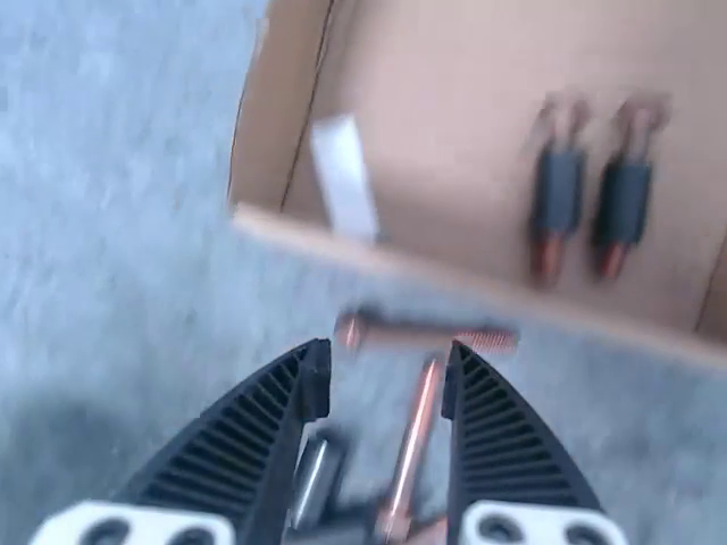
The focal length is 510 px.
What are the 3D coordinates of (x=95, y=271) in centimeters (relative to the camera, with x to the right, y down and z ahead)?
(-11.7, 0.0, 21.6)

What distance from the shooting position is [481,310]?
0.713 feet

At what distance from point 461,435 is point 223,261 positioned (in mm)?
149

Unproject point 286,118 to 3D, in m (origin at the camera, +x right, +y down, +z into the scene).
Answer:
(-0.032, -0.056, 0.187)

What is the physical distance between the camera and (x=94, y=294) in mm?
217

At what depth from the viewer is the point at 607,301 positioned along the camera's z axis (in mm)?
216

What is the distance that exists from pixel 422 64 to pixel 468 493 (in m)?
0.177

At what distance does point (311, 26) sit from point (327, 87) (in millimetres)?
28

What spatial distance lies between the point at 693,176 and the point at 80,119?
25.6 cm

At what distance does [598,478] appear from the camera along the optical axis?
0.727 ft

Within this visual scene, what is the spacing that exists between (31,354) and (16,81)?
0.115 meters

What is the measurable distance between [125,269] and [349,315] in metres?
0.096

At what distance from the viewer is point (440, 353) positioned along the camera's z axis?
0.218m

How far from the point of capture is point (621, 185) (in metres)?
0.199

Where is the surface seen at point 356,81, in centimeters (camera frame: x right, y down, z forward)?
(-0.8, -7.9, 21.1)

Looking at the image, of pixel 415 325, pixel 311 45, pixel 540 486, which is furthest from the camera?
pixel 415 325

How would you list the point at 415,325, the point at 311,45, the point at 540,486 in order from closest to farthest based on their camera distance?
the point at 540,486 → the point at 311,45 → the point at 415,325

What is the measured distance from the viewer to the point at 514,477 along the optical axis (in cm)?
8.4

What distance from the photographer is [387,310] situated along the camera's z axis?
21.7 centimetres

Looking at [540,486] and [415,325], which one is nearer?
[540,486]

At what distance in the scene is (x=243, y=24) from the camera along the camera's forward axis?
0.700ft

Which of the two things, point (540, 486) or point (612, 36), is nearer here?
point (540, 486)
